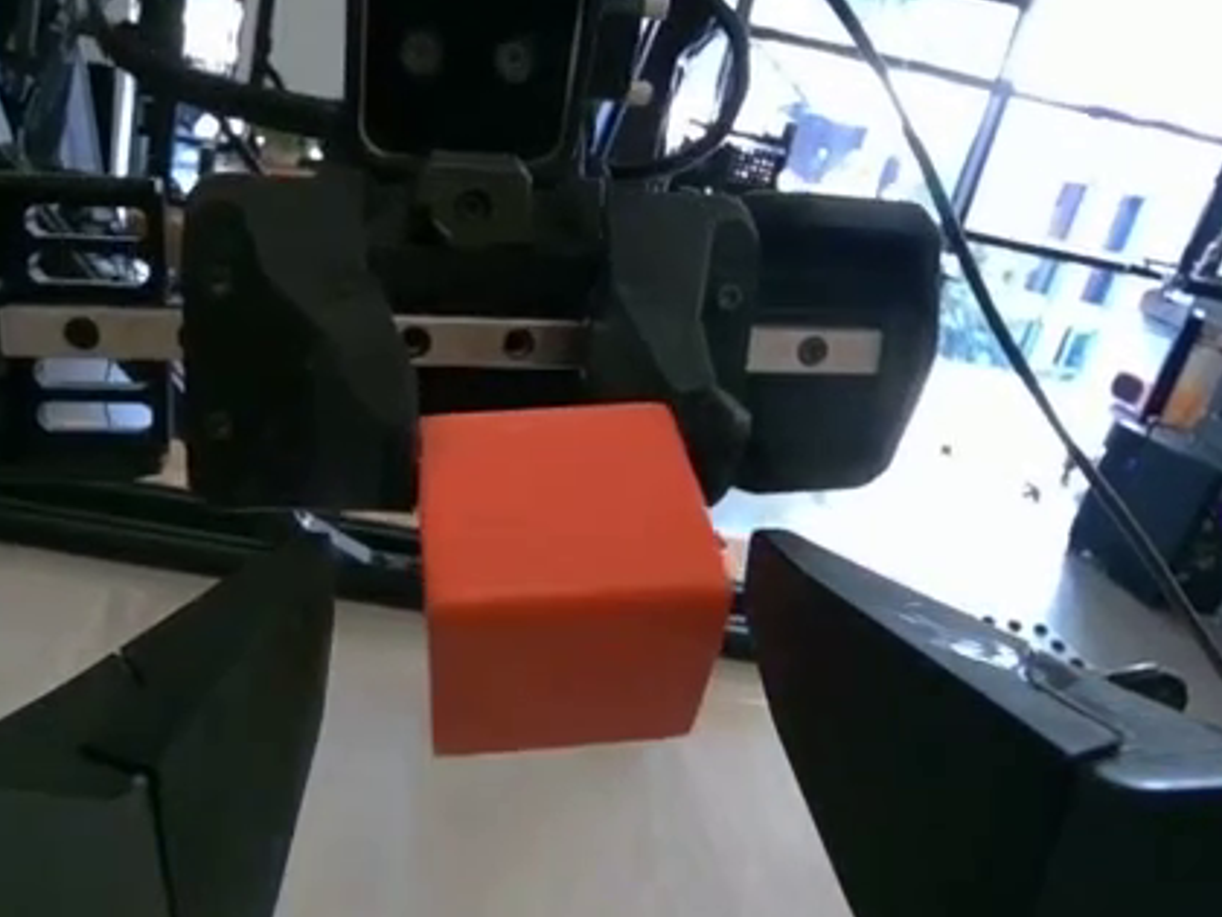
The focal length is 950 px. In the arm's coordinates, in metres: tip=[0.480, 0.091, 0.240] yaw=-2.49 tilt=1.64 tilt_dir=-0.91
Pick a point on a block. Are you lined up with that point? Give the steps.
Block: at (568, 577)
Going straight down, the gripper lands at: (567, 580)
Gap right in the picture ≈ -0.003 m
Gap up in the picture ≈ -0.015 m
Picture right, in the arm's axes = (cos(yaw), sin(yaw)) = (cos(-2.49), sin(-2.49)) = (-0.795, -0.606)
Picture up, in the arm's axes = (-sin(yaw), cos(yaw)) = (0.606, -0.795)
Move = gap right × picture right + gap up × picture up = -0.003 × (-0.795, -0.606) + (-0.015) × (0.606, -0.795) = (-0.007, 0.014) m
New position = tip + move = (0.480, 0.091) + (-0.007, 0.014) = (0.473, 0.105) m
Distance to move = √((-0.007)² + 0.014²) = 0.016 m
Lined up (within 0.02 m)? 0.016 < 0.02, so yes
